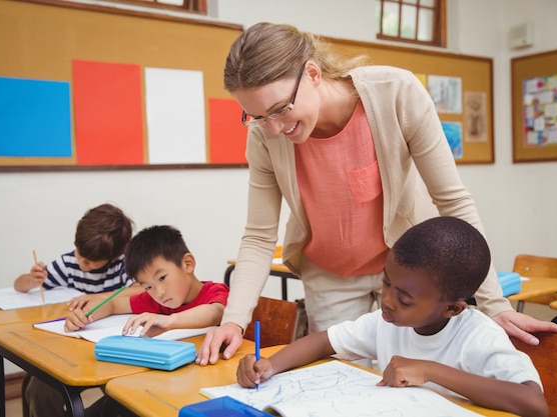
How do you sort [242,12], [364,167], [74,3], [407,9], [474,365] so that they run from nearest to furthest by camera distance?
[474,365] → [364,167] → [74,3] → [242,12] → [407,9]

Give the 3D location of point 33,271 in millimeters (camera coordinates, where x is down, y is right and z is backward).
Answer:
(220, -854, -2202)

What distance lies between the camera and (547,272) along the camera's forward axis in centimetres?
288

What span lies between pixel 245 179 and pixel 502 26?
2.93 m

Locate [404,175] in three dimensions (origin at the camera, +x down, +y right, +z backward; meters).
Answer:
(-0.08, 0.30, -1.54)

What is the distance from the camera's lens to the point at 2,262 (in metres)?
3.22

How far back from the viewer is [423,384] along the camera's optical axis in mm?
1048

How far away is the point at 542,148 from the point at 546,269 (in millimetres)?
2763

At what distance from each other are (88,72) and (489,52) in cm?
357

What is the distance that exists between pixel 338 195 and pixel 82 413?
2.47 ft

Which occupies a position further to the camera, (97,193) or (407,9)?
(407,9)

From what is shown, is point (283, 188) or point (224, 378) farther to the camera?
point (283, 188)

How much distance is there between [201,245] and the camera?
12.8ft

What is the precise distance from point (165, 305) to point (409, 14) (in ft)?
13.1

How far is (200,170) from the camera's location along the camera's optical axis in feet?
12.7

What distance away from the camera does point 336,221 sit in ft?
5.15

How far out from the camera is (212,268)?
13.0 ft

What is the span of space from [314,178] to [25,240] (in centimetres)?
224

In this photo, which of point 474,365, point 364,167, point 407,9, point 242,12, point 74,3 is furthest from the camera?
point 407,9

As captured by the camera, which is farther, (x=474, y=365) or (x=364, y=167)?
(x=364, y=167)

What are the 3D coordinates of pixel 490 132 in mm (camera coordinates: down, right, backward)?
(-659, 1834, -5509)

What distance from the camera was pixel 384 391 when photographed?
3.27 ft

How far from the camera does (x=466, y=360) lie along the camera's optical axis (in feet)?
3.53
